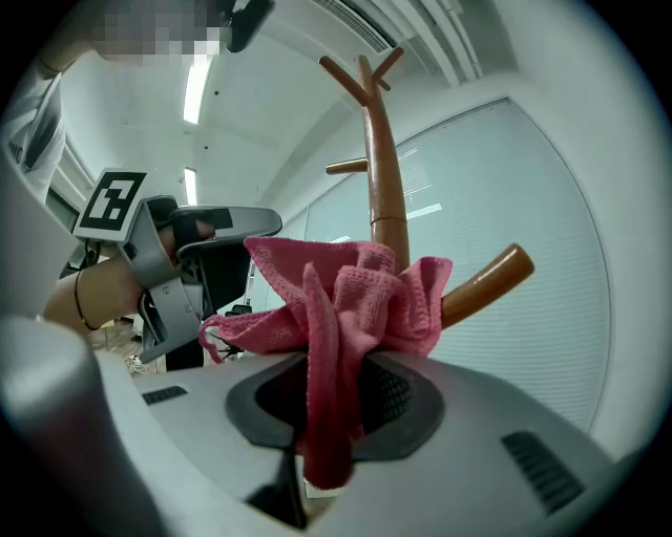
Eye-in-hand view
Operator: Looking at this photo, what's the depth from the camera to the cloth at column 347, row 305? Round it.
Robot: approximately 10 cm
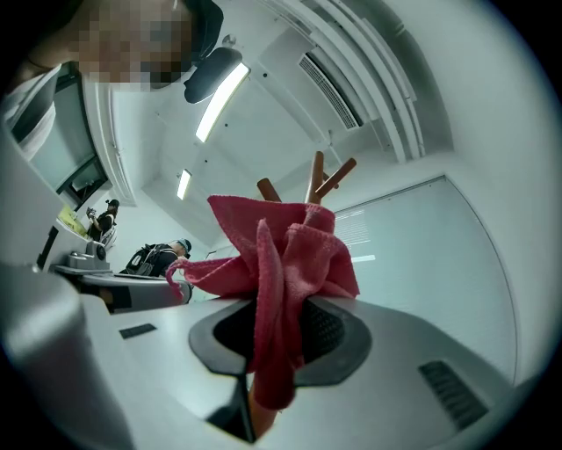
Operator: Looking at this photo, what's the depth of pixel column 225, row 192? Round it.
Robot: approximately 289 cm
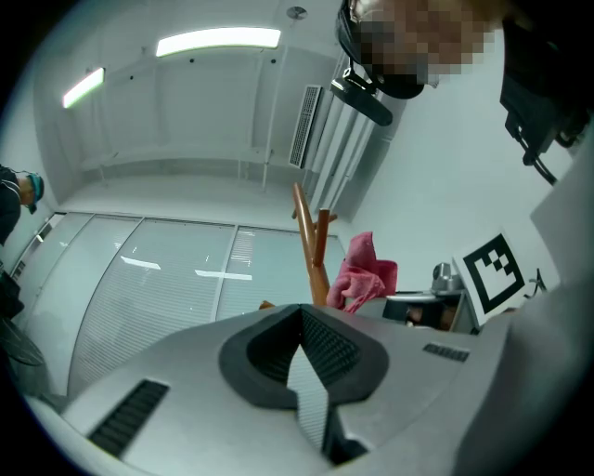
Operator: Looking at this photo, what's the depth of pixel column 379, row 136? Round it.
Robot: approximately 127 cm
